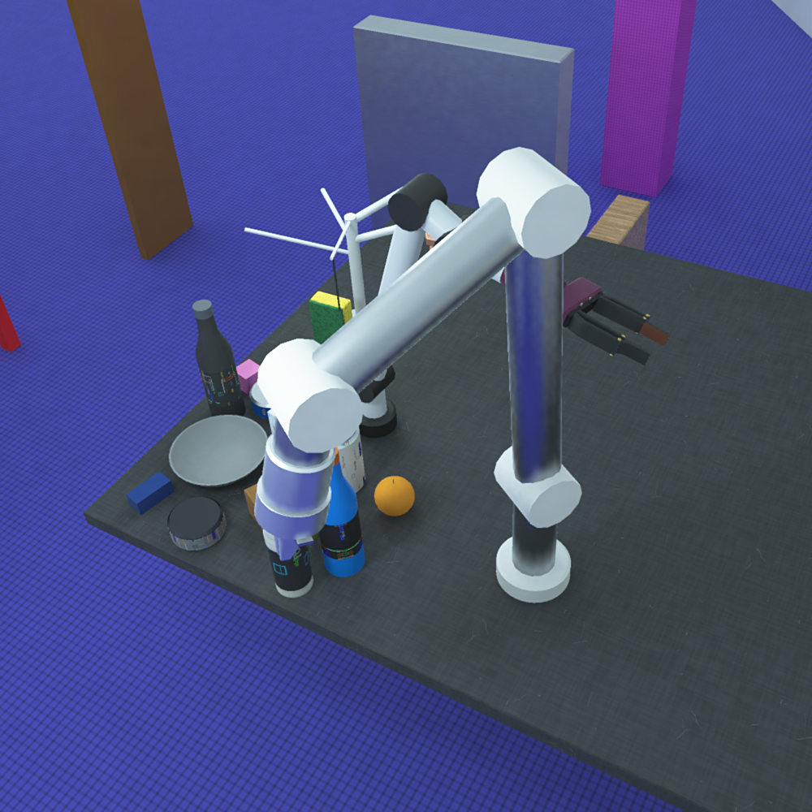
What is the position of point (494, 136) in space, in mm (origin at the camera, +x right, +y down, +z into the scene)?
(256, -783, 2805)

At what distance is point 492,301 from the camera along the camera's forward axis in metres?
1.876

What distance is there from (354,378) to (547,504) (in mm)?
391

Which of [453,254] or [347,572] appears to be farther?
[347,572]

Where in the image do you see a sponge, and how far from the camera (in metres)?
(328, 315), 1.642 metres

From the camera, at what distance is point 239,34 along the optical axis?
4736mm

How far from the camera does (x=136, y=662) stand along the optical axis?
83.72 inches

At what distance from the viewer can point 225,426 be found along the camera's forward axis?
162.7 cm

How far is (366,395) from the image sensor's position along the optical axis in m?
1.551

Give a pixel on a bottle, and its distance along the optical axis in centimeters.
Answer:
(342, 528), 133.6 centimeters

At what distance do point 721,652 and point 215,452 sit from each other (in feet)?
2.760

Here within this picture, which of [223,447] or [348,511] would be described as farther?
[223,447]

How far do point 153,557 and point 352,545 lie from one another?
1.126 metres

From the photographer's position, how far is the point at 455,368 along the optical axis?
68.35 inches

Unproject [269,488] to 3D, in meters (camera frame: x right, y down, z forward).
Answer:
(-0.144, 0.087, 1.018)

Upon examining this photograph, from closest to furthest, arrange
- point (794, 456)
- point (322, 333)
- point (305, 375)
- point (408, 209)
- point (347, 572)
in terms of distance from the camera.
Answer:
point (305, 375)
point (408, 209)
point (347, 572)
point (794, 456)
point (322, 333)

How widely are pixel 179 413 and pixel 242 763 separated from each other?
1.092 metres

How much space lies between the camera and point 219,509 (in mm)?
1472

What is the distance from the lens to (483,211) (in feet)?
3.113
